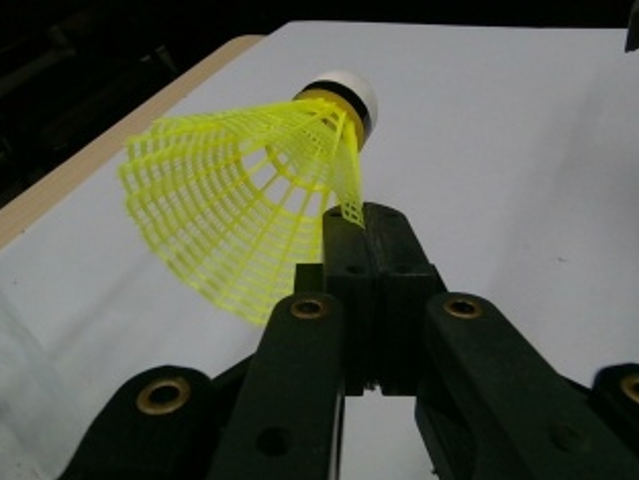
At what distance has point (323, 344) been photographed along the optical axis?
0.216ft

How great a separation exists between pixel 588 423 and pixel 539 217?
24.0 cm

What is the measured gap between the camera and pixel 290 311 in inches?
2.92

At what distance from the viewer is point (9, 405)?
248mm

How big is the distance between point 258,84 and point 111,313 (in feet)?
0.910

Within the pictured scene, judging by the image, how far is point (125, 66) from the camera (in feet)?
3.939

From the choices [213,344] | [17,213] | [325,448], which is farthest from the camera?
[17,213]

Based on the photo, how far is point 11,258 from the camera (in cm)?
34.0

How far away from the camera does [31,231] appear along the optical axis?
1.177 ft

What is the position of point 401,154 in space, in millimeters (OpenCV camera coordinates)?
(62, -65, 333)

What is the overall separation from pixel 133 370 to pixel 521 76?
1.209 feet

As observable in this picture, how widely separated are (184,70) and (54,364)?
131.4 centimetres

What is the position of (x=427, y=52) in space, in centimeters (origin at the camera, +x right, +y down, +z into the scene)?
(10.7, -18.6, 43.5)

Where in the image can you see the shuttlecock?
(246, 199)

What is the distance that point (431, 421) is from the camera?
7.7 centimetres

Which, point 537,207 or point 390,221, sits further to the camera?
point 537,207

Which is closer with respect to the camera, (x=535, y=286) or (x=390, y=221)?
(x=390, y=221)

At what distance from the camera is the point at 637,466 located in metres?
0.045
